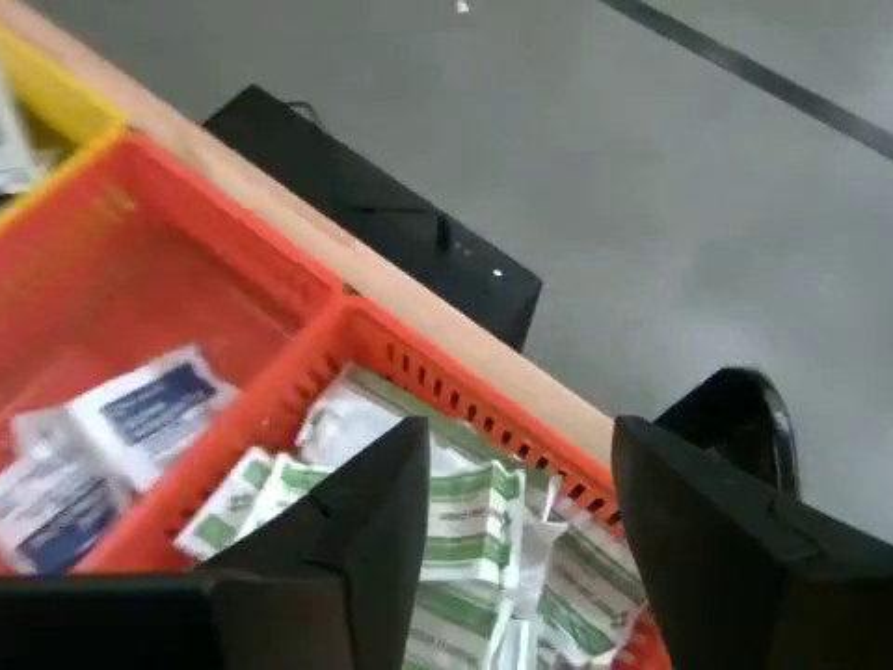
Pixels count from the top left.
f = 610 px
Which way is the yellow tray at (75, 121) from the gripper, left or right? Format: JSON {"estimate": "left"}
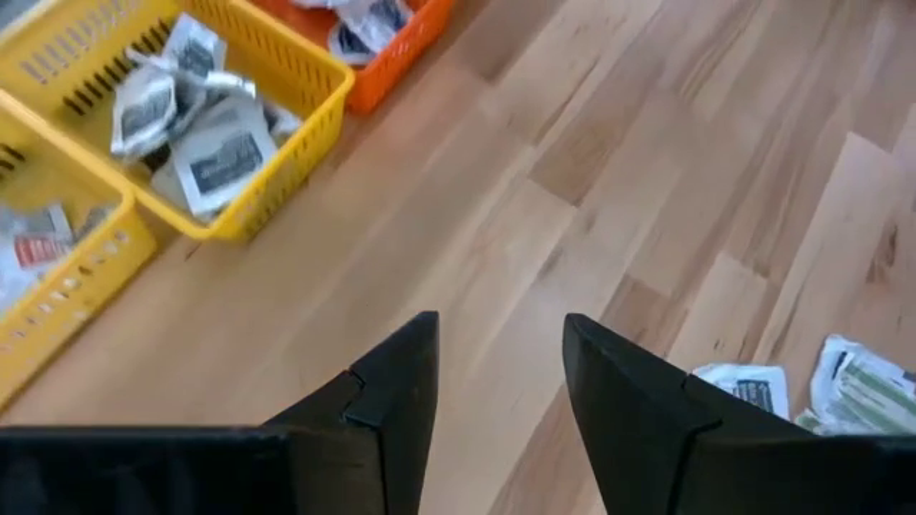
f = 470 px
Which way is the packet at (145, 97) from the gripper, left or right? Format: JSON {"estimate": "left"}
